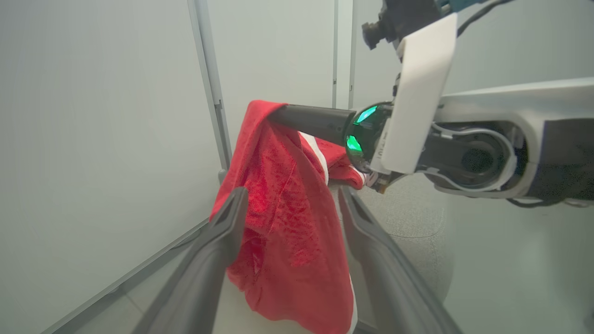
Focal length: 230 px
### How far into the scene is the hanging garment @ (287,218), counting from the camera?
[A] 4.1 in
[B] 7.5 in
B

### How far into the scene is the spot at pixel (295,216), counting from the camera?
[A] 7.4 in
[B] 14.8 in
A

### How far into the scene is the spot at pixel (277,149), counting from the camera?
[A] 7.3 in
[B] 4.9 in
A

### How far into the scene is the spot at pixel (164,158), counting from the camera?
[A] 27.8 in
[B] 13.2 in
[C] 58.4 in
A

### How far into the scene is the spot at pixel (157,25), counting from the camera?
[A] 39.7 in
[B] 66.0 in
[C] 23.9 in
C

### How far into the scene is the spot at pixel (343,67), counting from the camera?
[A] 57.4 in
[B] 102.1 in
A

